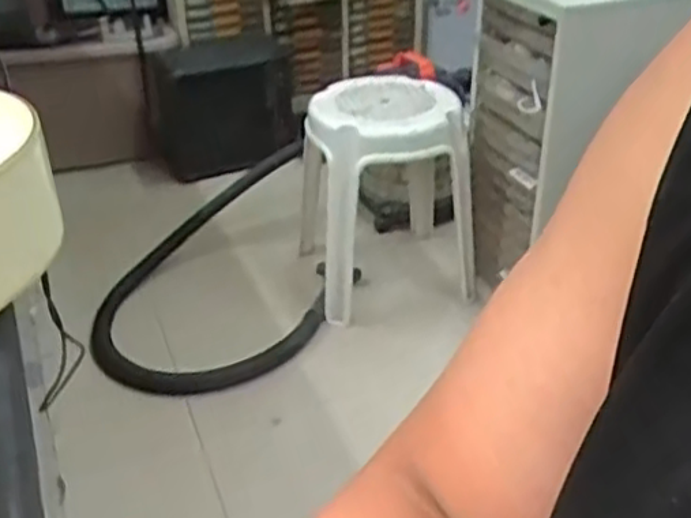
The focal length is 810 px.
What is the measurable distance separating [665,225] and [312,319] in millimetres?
1474

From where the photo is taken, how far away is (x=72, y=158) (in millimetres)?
2307

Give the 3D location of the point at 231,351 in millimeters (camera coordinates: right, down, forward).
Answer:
(-266, 214, 1896)

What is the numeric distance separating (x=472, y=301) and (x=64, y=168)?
4.119ft

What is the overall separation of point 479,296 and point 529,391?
61.67 inches

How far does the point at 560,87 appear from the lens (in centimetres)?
142.0

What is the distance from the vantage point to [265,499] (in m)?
1.45

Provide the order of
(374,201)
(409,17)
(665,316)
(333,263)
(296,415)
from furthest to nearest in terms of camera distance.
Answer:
(409,17) > (374,201) > (333,263) > (296,415) > (665,316)

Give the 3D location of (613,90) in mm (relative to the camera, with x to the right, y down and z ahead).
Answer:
(521, -326, 1581)

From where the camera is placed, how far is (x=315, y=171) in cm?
194.9

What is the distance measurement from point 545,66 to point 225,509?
981 mm

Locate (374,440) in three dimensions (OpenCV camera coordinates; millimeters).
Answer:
(56, 355, 1588)

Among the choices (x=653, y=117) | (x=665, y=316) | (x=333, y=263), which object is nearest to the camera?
(x=665, y=316)

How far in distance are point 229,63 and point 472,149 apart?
41.42 inches

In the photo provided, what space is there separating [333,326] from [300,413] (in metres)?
0.24

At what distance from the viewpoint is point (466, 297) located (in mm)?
1842

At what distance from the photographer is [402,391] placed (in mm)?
1643

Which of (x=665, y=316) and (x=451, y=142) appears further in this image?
(x=451, y=142)

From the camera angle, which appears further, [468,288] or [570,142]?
[468,288]

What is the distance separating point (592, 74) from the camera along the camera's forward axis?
1.49 meters

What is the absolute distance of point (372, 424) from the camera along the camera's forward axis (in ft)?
5.26

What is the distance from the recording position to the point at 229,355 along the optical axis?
190.9 cm

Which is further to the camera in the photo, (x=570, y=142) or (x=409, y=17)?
(x=409, y=17)
